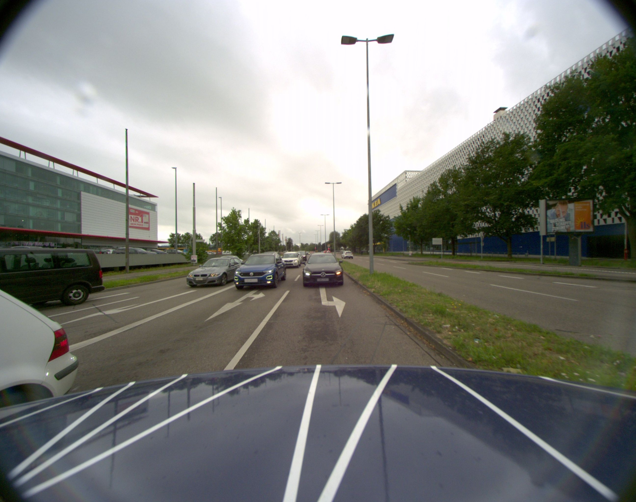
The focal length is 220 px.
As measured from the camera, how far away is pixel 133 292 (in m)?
11.0

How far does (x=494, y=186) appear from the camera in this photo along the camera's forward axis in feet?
99.0

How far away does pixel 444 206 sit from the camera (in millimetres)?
37829

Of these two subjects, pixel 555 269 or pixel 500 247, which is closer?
pixel 555 269

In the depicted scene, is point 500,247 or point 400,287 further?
point 500,247

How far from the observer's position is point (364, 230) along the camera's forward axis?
3037 inches

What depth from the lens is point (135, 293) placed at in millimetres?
10713

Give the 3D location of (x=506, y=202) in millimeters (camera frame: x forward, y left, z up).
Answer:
(26397, -22174, 6023)

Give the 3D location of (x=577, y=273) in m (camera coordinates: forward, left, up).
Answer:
(13.62, -15.73, -1.23)

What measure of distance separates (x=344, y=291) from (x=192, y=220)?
2370 centimetres

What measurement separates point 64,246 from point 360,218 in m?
89.1

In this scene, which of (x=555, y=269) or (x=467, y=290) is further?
(x=555, y=269)

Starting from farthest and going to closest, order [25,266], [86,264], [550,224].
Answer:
[550,224] → [86,264] → [25,266]

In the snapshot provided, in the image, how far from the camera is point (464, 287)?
941 centimetres

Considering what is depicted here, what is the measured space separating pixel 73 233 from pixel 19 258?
270 feet

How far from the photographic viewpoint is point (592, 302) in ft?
21.6

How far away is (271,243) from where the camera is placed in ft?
239

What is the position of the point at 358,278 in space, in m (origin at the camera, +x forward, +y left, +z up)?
(11.53, -2.00, -1.31)

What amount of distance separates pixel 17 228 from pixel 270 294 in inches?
3089

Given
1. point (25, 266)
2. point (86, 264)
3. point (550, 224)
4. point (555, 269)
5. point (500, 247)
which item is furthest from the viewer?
point (500, 247)

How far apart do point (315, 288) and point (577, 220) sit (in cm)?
2216

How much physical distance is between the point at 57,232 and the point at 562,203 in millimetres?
96718

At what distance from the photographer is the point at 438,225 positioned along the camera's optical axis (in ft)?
135
